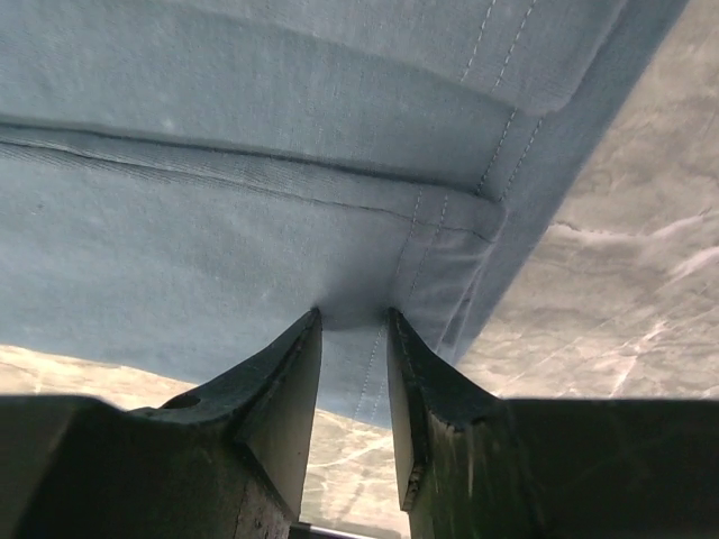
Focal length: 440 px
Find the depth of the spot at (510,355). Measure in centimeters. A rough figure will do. 16 centimeters.
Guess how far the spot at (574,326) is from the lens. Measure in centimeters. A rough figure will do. 15 centimeters.
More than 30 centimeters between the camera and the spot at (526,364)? No.
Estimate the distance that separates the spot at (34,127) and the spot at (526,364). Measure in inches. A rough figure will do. 7 inches.
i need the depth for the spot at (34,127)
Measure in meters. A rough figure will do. 0.11 meters.
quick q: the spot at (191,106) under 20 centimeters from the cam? Yes.
